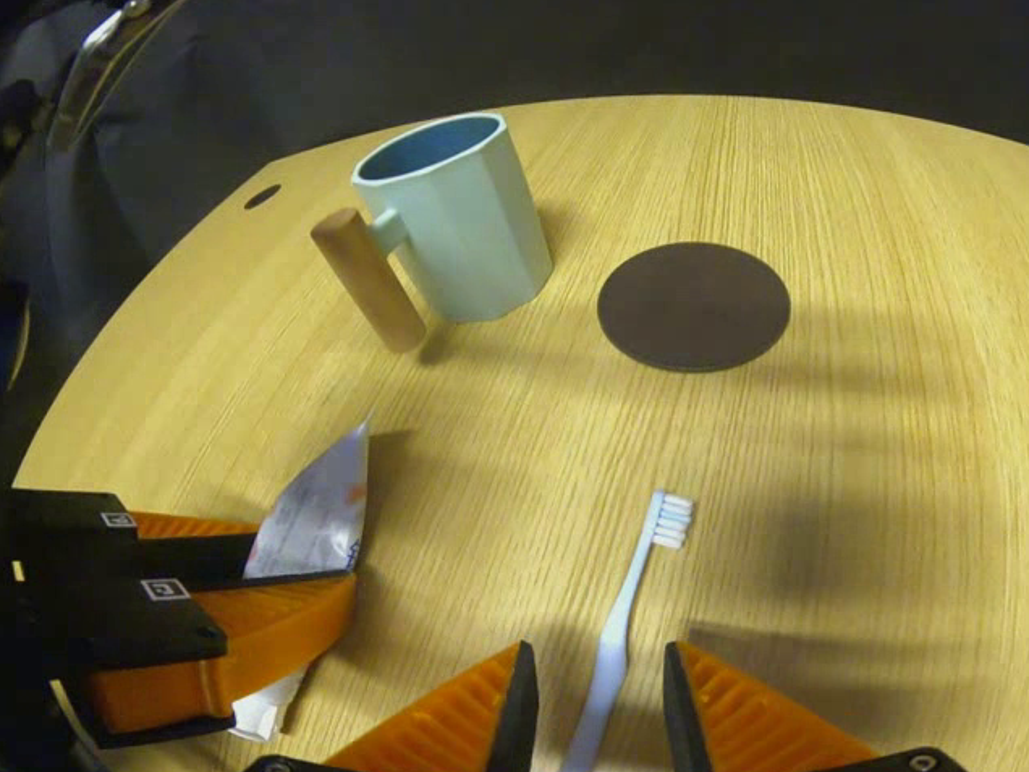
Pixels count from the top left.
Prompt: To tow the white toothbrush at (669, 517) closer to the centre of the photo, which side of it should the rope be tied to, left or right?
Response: left

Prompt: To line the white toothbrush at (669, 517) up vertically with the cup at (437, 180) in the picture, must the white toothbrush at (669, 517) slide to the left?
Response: yes

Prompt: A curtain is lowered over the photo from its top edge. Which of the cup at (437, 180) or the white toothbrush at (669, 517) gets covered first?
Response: the cup

